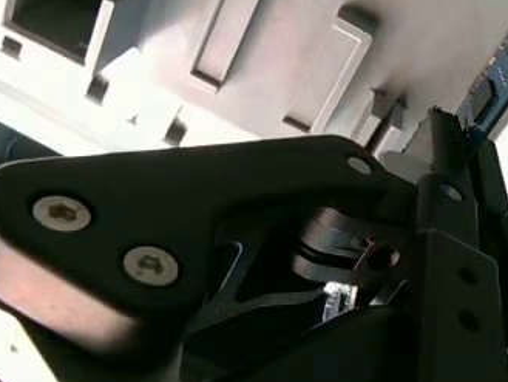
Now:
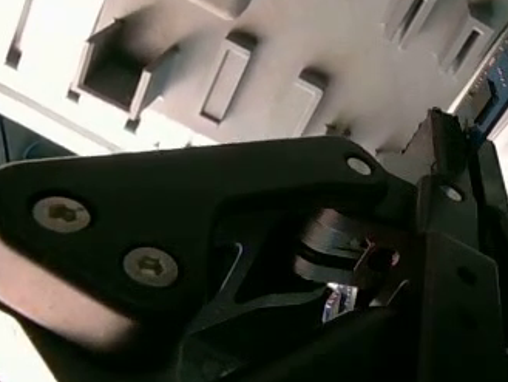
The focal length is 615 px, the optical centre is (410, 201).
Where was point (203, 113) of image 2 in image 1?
[196, 72]
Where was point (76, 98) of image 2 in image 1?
[16, 50]
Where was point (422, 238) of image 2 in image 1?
on the gripper
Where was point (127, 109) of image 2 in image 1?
[81, 60]
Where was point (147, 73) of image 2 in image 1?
[108, 4]
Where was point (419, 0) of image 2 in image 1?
out of view
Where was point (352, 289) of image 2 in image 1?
moved
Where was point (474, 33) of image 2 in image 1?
out of view
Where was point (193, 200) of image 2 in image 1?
on the gripper
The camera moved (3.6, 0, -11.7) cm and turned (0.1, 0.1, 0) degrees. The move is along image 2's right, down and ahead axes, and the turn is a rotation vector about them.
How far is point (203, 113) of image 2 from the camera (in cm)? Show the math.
Same point in image 1: (196, 72)
Lens distortion: small
Without the rotation = (196, 72) rotated by (-0.1, -0.1, 0) degrees = (195, 73)
Disparity in y = 73 - 113 = -40 px
Pixels from centre = 73 - 201 = -128 px
Depth = (focal length * move down - pixels from centre * move ahead) / disparity = (615 * 0 - (-128) * (-11.7)) / (-40) = (0 - 1497.6) / (-40) = -1497.6 / (-40) = 37.4 cm
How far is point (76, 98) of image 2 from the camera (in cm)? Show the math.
Same point in image 1: (16, 50)
Lens distortion: too large to triangulate
Estimated depth: about 39.3 cm
